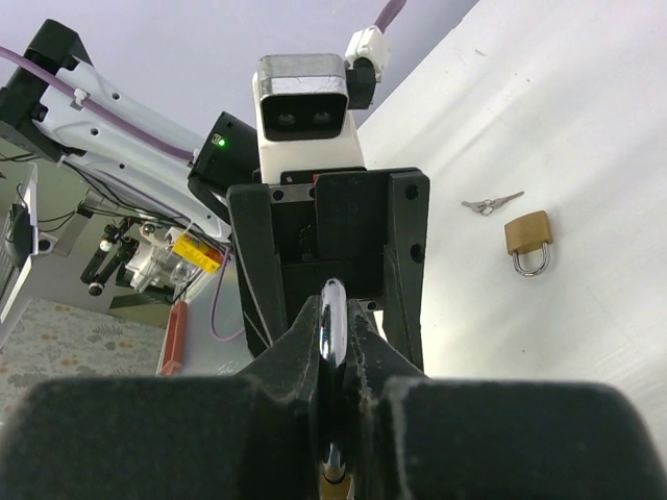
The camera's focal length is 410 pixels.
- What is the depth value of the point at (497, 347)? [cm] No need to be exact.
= 34
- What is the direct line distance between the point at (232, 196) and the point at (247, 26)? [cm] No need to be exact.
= 60
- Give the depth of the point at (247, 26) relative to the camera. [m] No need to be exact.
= 0.68
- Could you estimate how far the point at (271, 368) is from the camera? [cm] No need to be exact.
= 8
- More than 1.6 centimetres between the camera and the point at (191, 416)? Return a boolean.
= true
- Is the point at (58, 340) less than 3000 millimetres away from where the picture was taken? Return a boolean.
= true
